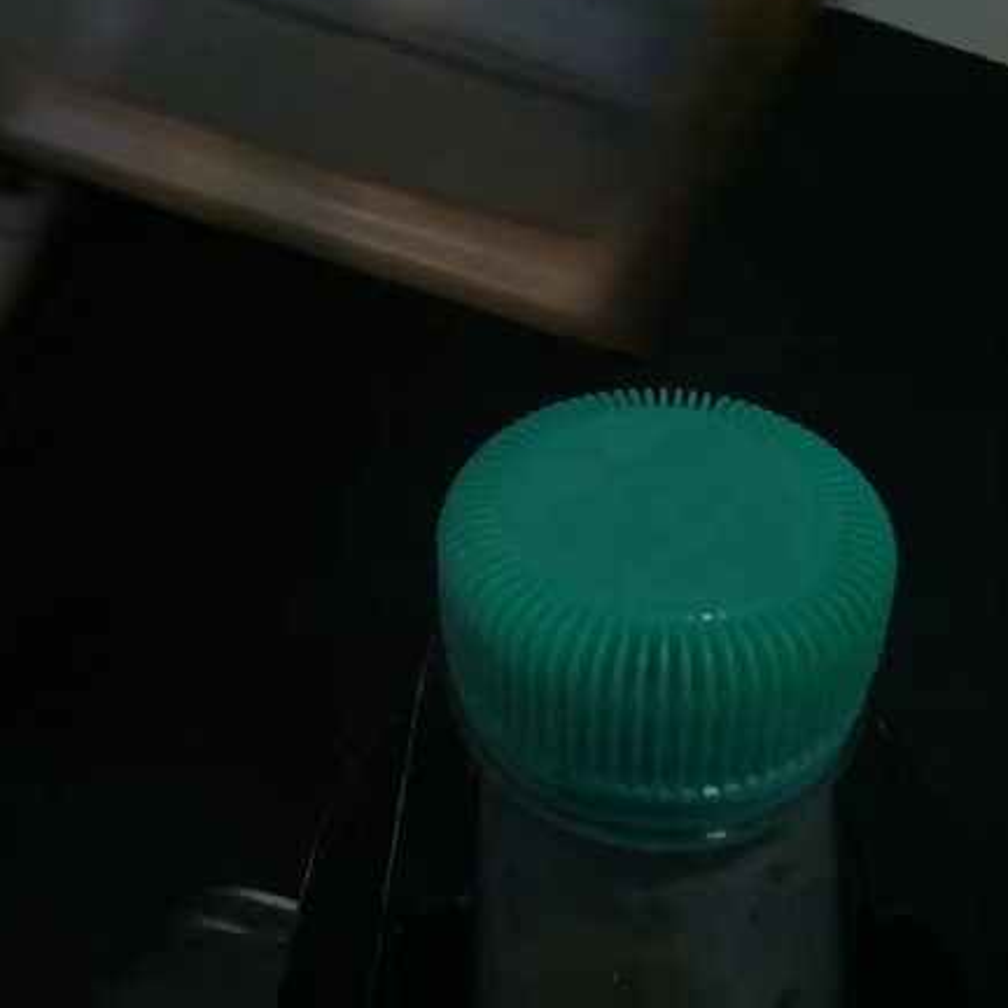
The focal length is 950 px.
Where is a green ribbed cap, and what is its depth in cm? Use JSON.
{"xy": [670, 563], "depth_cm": 6.5}
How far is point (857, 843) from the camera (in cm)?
7.2
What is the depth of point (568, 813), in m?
0.07
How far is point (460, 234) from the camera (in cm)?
51.6
